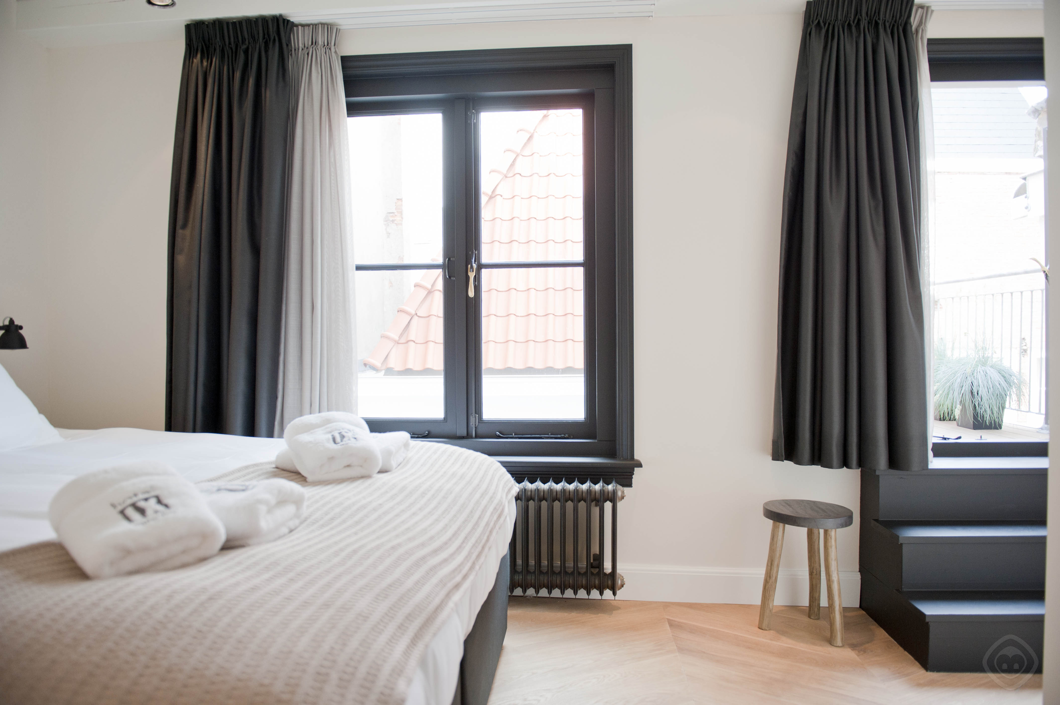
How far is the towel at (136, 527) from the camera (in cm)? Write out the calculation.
Endpoints: (58, 537), (213, 512)
True span ≈ 26.2 cm
Apparent span = sqrt((213 - 58)^2 + (537 - 512)^2) = 157 px
Focal length ≈ 710 px
Distance = focal length * true span / apparent span = 710 * 26.2 / 157 = 118.5 cm
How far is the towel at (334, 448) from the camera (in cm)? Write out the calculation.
Endpoints: (291, 455), (377, 446)
True span ≈ 23.1 cm
Apparent span = sqrt((377 - 291)^2 + (455 - 446)^2) = 86 px
Distance = focal length * true span / apparent span = 710 * 23.1 / 86 = 190.7 cm
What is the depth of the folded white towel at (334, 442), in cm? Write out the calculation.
Endpoints: (276, 461), (379, 451)
True span ≈ 28.9 cm
Apparent span = sqrt((379 - 276)^2 + (461 - 451)^2) = 103 px
Distance = focal length * true span / apparent span = 710 * 28.9 / 103 = 199.2 cm
